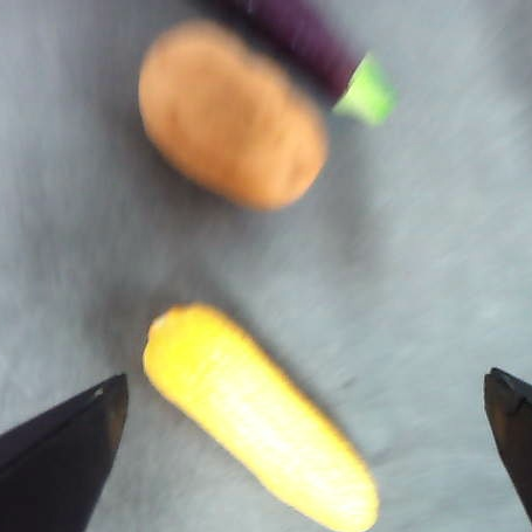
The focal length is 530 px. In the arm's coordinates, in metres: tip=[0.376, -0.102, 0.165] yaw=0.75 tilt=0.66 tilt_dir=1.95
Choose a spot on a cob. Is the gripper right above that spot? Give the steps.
Cob: pixel (262, 416)
Going straight down, the gripper lands at: (242, 400)
Gap right in the image ≈ 0.009 m
Gap up in the image ≈ -0.007 m
Image right, in the arm's axes = (cos(yaw), sin(yaw)) = (cos(0.75), sin(0.75)) = (0.732, 0.682)
Image up, in the arm's axes = (-sin(yaw), cos(yaw)) = (-0.682, 0.732)
Move = gap right × image right + gap up × image up = 0.009 × (0.732, 0.682) + (-0.007) × (-0.682, 0.732) = (0.011, 0.001) m
New position = tip + move = (0.376, -0.102) + (0.011, 0.001) = (0.387, -0.101) m
Distance to move = √(0.011² + 0.001²) = 0.011 m
Lined up (within 0.02 m)? 0.011 < 0.02, so yes
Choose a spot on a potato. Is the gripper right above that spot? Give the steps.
Potato: pixel (232, 115)
Going straight down, the gripper lands at: (242, 400)
Gap right in the image ≈ -0.012 m
Gap up in the image ≈ 0.127 m
Image right, in the arm's axes = (cos(yaw), sin(yaw)) = (cos(0.75), sin(0.75)) = (0.732, 0.682)
Image up, in the arm's axes = (-sin(yaw), cos(yaw)) = (-0.682, 0.732)
Move = gap right × image right + gap up × image up = -0.012 × (0.732, 0.682) + 0.127 × (-0.682, 0.732) = (-0.095, 0.085) m
New position = tip + move = (0.376, -0.102) + (-0.095, 0.085) = (0.281, -0.017) m
Distance to move = √((-0.095)² + 0.085²) = 0.127 m
Lined up (within 0.02 m)? 0.127 ≥ 0.02, so no
